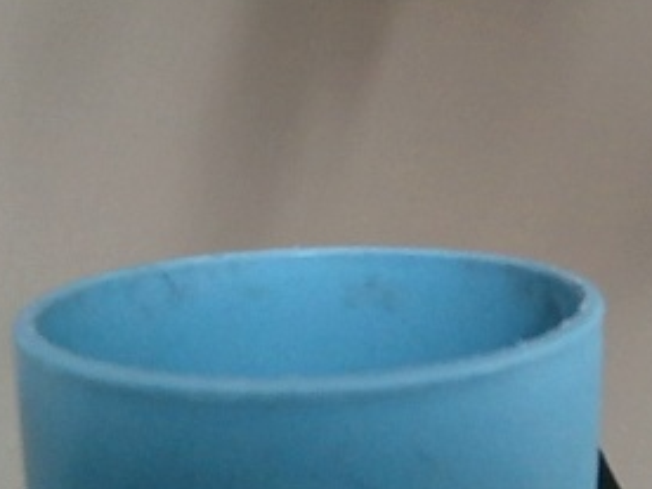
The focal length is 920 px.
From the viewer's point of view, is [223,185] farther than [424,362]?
Yes

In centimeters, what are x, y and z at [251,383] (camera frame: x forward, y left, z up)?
(9.3, 0.7, -1.4)

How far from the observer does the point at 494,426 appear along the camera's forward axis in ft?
0.32

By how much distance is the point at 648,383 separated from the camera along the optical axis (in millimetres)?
529

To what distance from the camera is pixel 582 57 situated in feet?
1.53

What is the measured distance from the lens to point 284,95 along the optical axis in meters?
0.45

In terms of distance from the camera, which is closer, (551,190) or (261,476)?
(261,476)

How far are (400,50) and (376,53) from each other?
0.01m

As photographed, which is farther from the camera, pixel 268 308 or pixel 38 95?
pixel 38 95

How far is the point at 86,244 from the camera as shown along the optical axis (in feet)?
1.49

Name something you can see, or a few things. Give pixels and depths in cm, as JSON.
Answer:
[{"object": "cup", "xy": [315, 487], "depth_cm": 9.4}]

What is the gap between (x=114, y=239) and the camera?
45.4 cm

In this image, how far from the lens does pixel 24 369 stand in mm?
108

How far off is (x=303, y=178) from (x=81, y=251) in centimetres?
11.3

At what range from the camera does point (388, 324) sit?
0.509ft

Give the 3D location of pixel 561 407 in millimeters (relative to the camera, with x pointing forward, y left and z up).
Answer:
(106, -27, -19)

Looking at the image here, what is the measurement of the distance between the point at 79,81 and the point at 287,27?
10.1 cm

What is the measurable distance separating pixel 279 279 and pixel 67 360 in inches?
2.18
